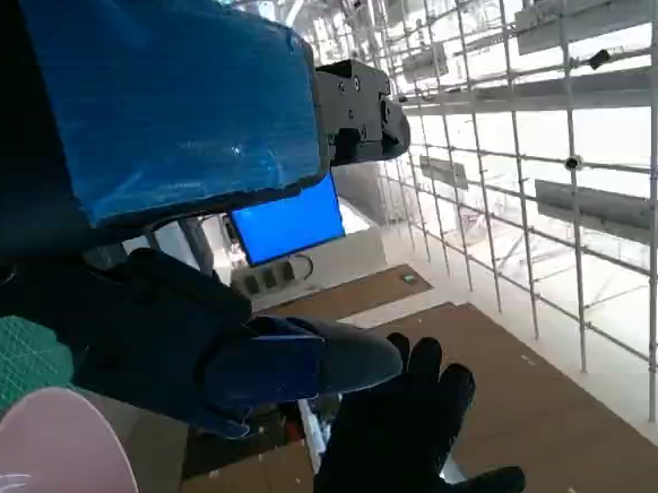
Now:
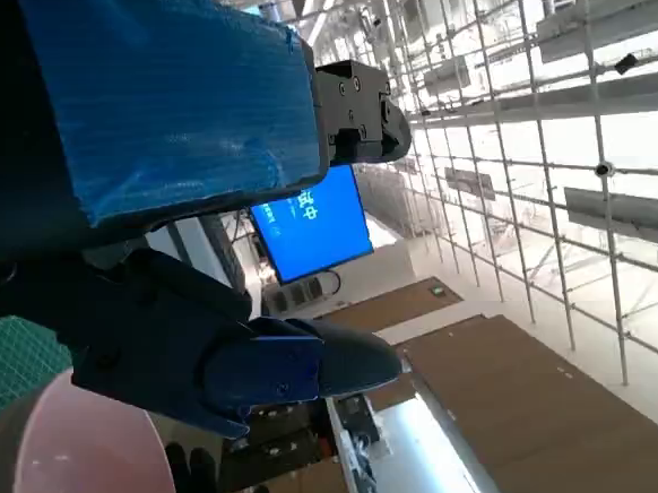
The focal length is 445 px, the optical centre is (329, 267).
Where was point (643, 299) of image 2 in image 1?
[605, 290]
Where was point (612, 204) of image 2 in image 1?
[579, 197]
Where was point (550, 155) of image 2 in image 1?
[522, 147]
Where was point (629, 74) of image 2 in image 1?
[601, 69]
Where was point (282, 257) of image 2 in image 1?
[252, 239]
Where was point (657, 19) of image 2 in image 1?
[630, 17]
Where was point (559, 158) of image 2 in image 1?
[531, 151]
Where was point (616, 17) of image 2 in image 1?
[592, 12]
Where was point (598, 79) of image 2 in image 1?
[572, 73]
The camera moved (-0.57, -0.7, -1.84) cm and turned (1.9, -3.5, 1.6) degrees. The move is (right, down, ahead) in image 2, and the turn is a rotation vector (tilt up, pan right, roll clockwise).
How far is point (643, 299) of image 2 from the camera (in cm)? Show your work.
In image 1: (605, 290)
Lens distortion: small
With the camera's turn undone = (605, 290) rotated by (-1.9, 3.5, -1.6) degrees = (646, 298)
Shift in x = 646 - 643 = 3 px, too small to triangulate
Depth ≈ 302.3 cm
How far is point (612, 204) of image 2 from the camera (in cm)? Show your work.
In image 1: (579, 197)
Lens distortion: small
With the camera's turn undone = (579, 197) rotated by (-1.9, 3.5, -1.6) degrees = (613, 202)
Shift in y = 202 - 204 = -2 px, too small to triangulate
Depth ≈ 302.6 cm
